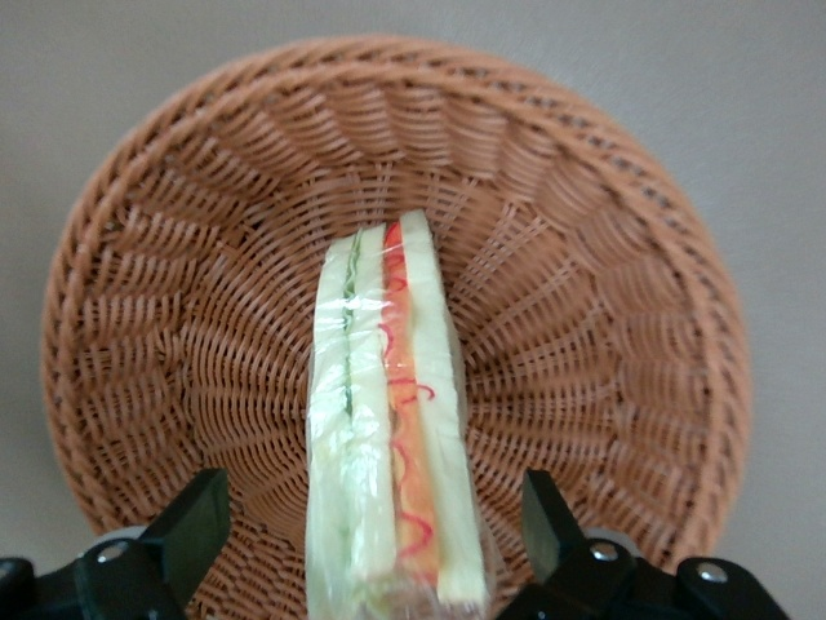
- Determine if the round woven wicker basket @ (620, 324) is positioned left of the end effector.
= No
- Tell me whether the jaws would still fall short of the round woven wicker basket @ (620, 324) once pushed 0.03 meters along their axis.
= Yes
